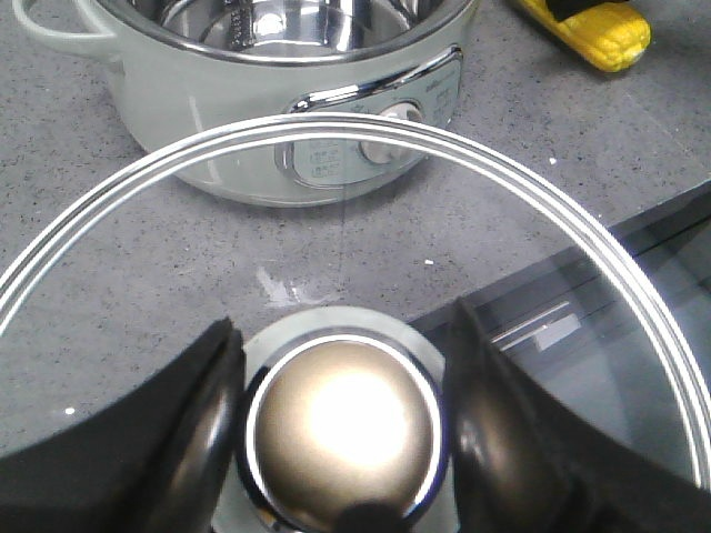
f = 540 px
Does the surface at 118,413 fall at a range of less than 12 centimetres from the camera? yes
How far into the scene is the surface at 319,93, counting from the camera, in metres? about 0.276 metres
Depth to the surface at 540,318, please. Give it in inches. about 13.9 inches
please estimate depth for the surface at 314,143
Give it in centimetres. about 30.1 centimetres
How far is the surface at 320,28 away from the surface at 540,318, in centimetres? about 27.5 centimetres
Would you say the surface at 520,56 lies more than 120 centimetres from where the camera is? no
